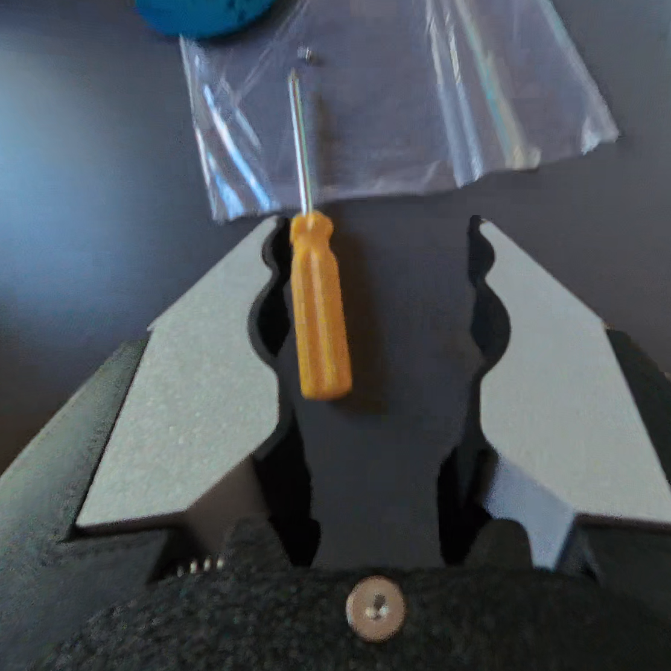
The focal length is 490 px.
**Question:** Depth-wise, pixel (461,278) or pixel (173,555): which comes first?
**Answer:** Pixel (173,555) sits closer.

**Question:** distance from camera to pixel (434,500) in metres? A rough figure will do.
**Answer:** Estimated at 0.17 m.

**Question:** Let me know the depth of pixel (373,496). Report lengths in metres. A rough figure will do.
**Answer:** 0.17 m.

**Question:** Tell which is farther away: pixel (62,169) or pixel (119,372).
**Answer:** My answer is pixel (62,169).

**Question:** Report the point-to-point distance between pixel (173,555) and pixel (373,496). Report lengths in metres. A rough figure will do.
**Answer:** Roughly 0.11 m in a straight line.

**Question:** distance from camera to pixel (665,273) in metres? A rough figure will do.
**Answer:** About 0.17 m from the camera.

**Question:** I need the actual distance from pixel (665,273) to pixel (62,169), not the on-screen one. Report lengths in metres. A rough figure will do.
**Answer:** roughly 0.26 m

